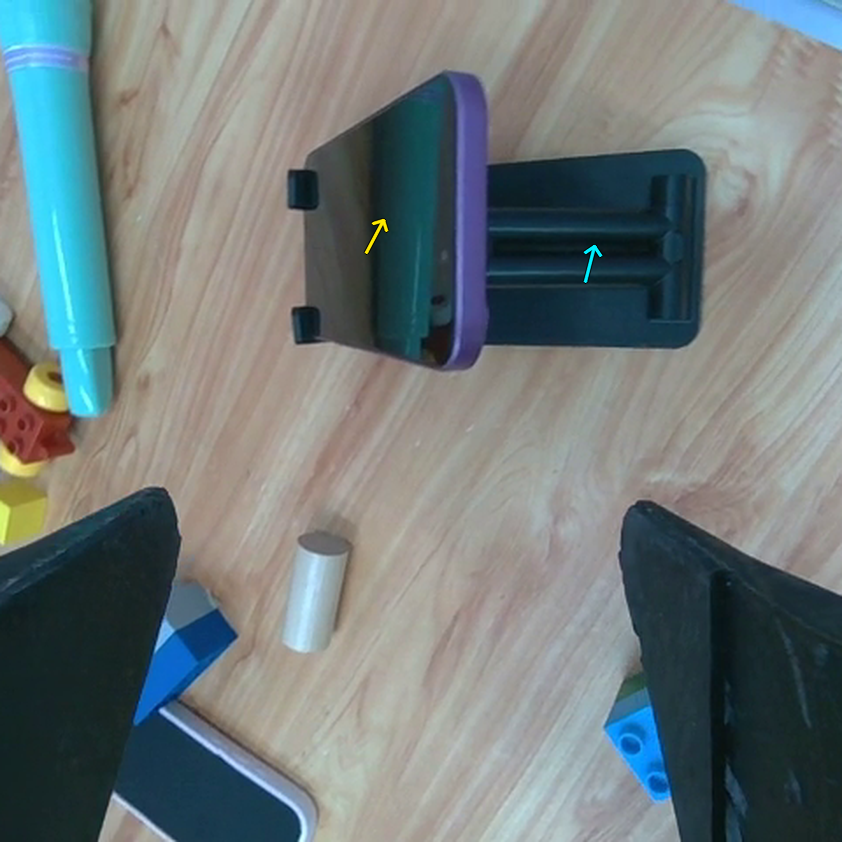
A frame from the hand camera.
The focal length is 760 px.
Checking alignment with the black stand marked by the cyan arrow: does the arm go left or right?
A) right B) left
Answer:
A
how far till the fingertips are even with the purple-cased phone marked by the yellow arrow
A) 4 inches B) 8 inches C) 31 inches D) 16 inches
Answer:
A
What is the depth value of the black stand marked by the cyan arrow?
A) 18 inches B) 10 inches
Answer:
B
